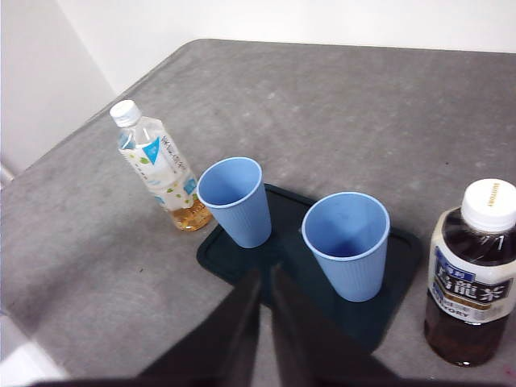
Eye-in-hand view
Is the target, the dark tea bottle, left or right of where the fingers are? right
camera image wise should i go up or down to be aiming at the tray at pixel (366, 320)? down
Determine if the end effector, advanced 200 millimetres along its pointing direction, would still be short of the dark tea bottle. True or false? false
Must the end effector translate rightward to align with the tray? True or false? true
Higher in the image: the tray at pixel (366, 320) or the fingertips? the fingertips
